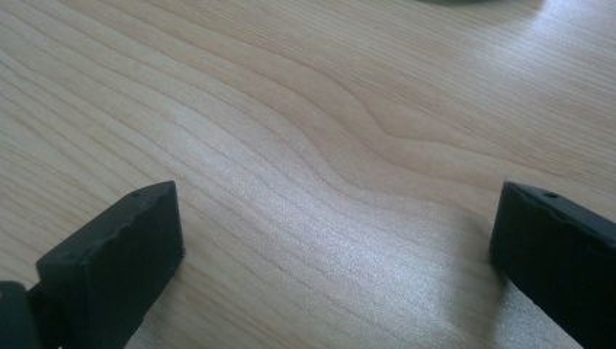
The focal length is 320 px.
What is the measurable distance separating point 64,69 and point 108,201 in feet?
0.223

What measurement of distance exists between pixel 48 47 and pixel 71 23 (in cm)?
1.6

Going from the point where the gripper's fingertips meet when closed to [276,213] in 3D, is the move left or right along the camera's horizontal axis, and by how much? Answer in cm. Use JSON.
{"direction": "left", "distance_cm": 1.9}

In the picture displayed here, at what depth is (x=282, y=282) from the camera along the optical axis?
9.2 cm

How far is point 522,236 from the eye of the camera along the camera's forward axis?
0.241ft

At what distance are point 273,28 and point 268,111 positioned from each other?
0.046 meters

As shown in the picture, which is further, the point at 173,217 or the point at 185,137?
the point at 185,137

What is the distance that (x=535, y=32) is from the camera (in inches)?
5.45

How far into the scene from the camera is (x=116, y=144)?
113 mm

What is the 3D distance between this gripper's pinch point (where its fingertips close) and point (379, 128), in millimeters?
30

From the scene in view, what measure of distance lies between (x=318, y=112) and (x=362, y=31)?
0.049 metres

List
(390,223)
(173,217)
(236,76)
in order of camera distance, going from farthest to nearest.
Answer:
(236,76) → (390,223) → (173,217)

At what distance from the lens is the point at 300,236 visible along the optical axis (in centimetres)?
9.8

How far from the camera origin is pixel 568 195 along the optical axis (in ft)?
0.342

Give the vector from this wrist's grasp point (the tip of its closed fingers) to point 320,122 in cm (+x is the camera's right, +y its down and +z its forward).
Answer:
(-0.4, -2.6, 0.5)

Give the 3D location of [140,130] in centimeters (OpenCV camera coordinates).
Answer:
(-6.2, -1.6, 11.6)

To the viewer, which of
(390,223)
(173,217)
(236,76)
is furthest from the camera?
(236,76)

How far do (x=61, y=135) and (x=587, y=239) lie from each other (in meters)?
0.156

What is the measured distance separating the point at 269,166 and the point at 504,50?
0.112 metres

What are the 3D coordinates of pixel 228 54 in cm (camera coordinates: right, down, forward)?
(-3.3, -5.0, 13.3)

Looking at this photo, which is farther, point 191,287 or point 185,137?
point 185,137

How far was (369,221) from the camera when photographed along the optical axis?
0.329 feet

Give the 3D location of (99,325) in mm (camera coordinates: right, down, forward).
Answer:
(-37, 27, 56)

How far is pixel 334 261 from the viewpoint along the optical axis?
0.095 meters

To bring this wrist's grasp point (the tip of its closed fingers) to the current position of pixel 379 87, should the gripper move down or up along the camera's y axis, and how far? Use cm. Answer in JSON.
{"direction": "up", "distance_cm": 4.1}

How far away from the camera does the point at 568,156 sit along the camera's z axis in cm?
11.1

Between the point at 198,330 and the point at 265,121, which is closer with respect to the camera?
the point at 198,330
